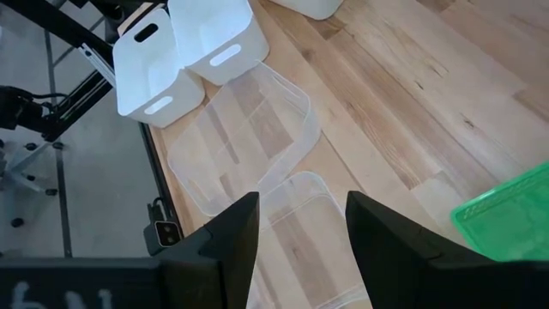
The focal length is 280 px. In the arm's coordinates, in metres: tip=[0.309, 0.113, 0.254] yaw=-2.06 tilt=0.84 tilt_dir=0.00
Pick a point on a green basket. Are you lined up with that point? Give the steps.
Green basket: at (500, 220)
Where the gripper would land if it went straight down: (392, 243)
Error right in the image ≈ 0.109 m
Error up in the image ≈ 0.021 m
Image right, in the arm's axes = (cos(yaw), sin(yaw)) = (cos(-2.06), sin(-2.06)) = (-0.470, -0.883)
Image up, in the arm's axes = (-sin(yaw), cos(yaw)) = (0.883, -0.470)
Move = error right · image right + error up · image up = 0.109 · (-0.470, -0.883) + 0.021 · (0.883, -0.470) = (-0.033, -0.106) m
New position = tip + move = (0.309, 0.113) + (-0.033, -0.106) = (0.276, 0.007) m
Length of the move = √((-0.033)² + (-0.106)²) = 0.111 m
Lined up (within 0.02 m)? 0.111 ≥ 0.02, so no
